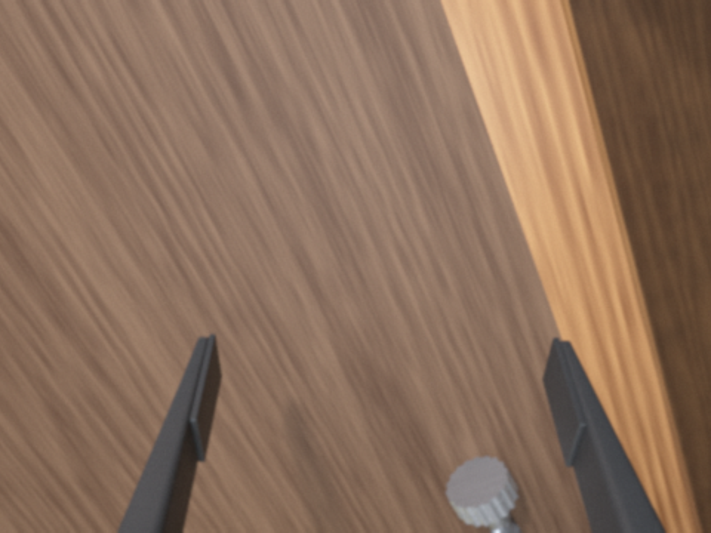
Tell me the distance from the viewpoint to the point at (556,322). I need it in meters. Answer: 0.189 meters
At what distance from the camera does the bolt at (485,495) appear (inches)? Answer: 7.8 inches
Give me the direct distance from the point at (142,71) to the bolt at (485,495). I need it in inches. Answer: 5.6 inches
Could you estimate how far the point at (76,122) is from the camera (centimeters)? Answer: 16.9 centimeters
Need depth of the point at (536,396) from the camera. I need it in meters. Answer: 0.200 meters
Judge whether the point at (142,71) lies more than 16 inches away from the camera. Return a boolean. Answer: false
